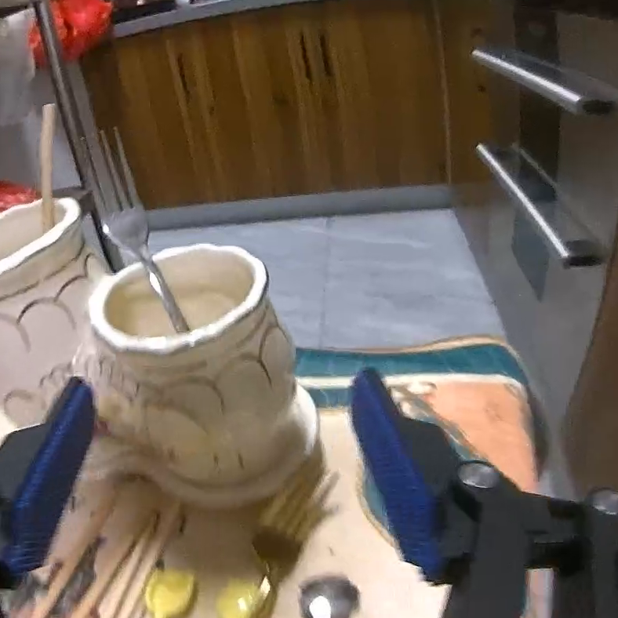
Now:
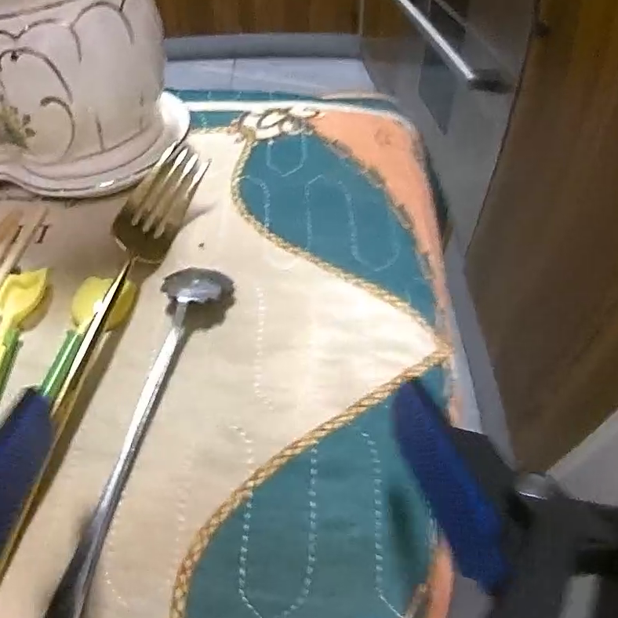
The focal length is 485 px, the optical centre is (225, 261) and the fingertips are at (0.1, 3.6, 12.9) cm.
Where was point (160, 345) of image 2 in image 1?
out of view
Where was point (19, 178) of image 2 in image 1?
[159, 480]
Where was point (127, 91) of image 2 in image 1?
[265, 425]
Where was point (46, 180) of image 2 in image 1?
[186, 488]
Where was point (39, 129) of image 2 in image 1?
[182, 457]
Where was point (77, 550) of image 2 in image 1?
out of view
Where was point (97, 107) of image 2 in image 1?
[238, 444]
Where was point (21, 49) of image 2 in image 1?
[165, 403]
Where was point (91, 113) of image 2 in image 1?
[232, 449]
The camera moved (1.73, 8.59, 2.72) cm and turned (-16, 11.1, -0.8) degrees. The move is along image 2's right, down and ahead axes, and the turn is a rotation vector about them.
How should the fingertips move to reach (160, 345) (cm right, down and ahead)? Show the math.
Match in image 1: out of view, so can't triangulate
Depth by eye ~ 17.3 cm
Right of the camera = (x - centre x) * depth / focal length = (160 - 225) * 17.3 / 485 = -2.3 cm
Down from the camera = (y - centre y) * depth / focal length = (345 - 261) * 17.3 / 485 = 3.0 cm
Offset = (right, down, depth) - fingertips = (-2.3, 3.0, 17.3) - (0.1, 3.6, 12.9) = (-2.4, -0.6, 4.4) cm
Between the fingers? no
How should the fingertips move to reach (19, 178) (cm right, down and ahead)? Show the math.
Match in image 1: (159, 480)
Lens distortion: too large to triangulate
Depth by eye ~ 21.7 cm
Right of the camera ~ -10.0 cm
Down from the camera ~ -4.0 cm
Offset = (right, down, depth) - fingertips = (-10.0, -4.0, 21.7) - (0.1, 3.6, 12.9) = (-10.1, -7.6, 8.8) cm
Between the fingers? no
